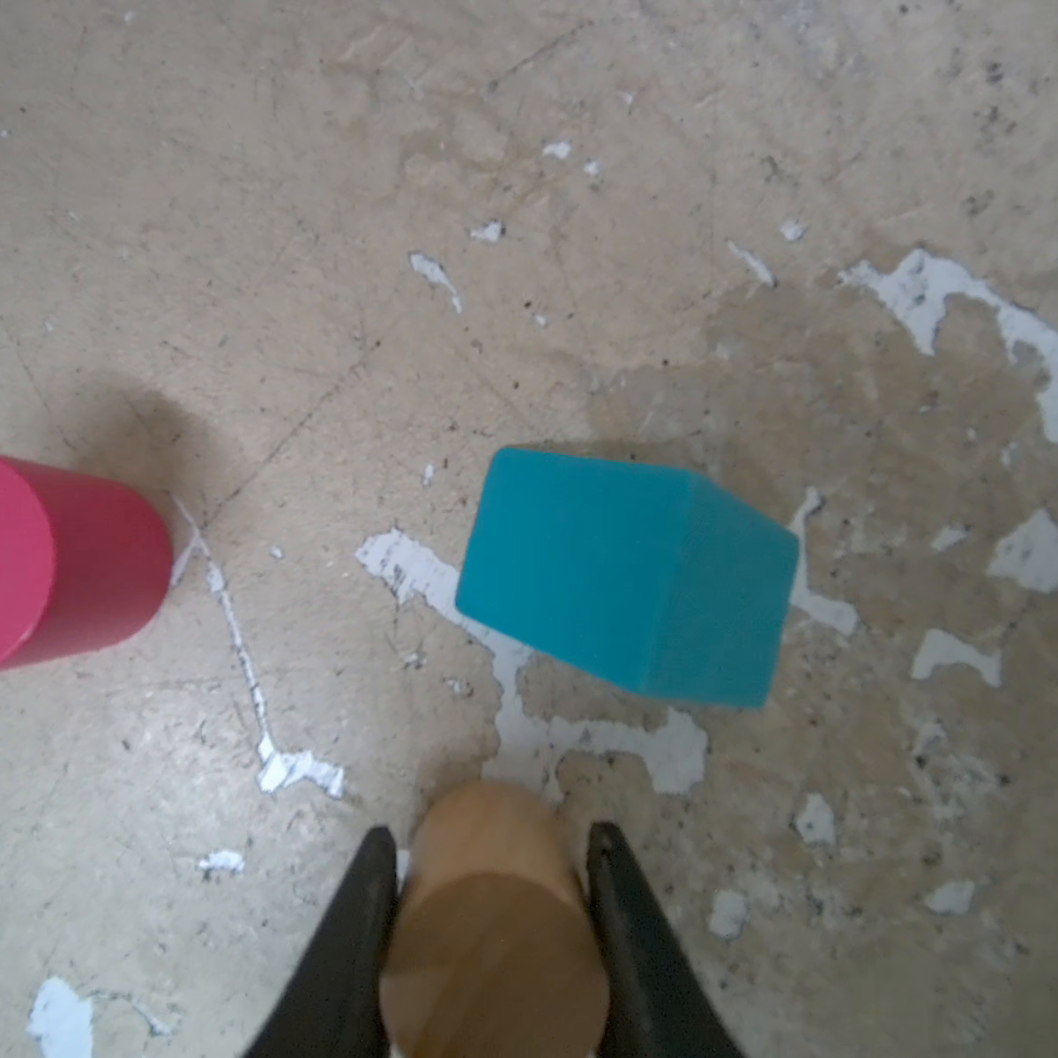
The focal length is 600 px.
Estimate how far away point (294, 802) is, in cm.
10.8
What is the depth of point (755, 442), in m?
0.110
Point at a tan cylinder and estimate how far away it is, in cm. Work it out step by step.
Pixel: (493, 986)
Endpoints: (396, 920), (588, 920)
Size in the image = 588 - 396 = 192 px
Physical size ~ 2.4 cm
Distance = focal length * physical size / size in the image = 600 * 2.4 / 192 = 7.5 cm
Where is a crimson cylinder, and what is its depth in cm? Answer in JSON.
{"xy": [4, 563], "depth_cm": 8.0}
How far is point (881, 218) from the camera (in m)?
0.112
